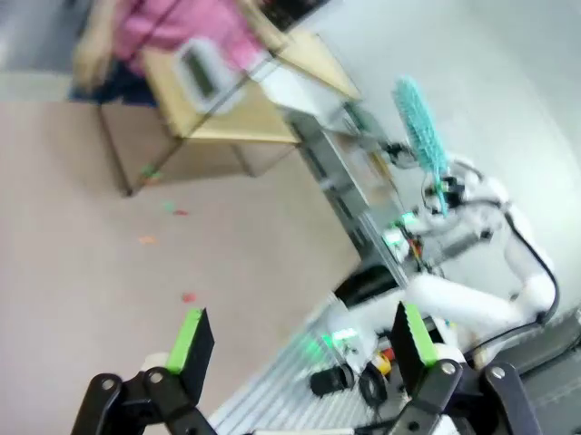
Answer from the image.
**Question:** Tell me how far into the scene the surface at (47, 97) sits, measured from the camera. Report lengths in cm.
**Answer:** ~118.6 cm.

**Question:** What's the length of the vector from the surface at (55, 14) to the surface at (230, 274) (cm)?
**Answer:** ~221.8 cm.

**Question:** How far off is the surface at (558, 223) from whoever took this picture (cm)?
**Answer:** ~298.4 cm.

